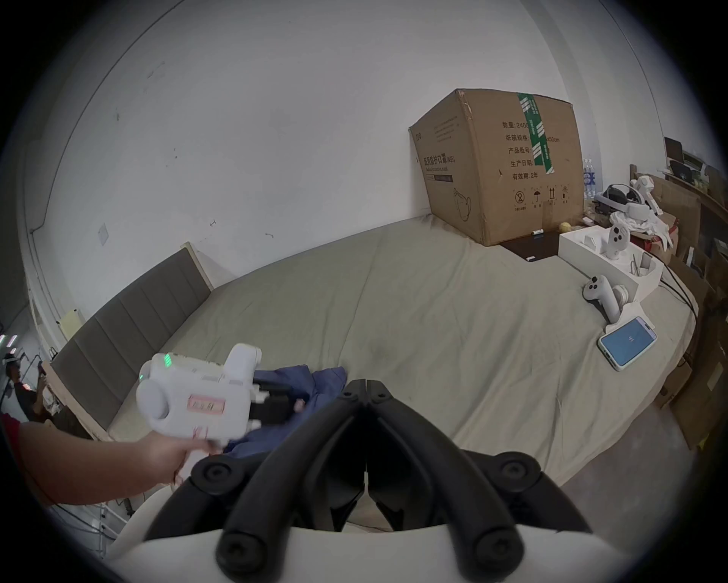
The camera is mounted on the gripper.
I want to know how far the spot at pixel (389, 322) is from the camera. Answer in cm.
Around 44.9 cm.

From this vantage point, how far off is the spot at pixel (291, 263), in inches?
Around 42.2 in.

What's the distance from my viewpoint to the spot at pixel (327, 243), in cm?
Around 121.3 cm.

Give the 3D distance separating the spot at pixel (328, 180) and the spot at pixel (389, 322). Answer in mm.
Around 918 mm.

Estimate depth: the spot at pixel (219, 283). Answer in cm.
Around 128.7 cm.

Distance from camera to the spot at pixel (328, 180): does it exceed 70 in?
No.

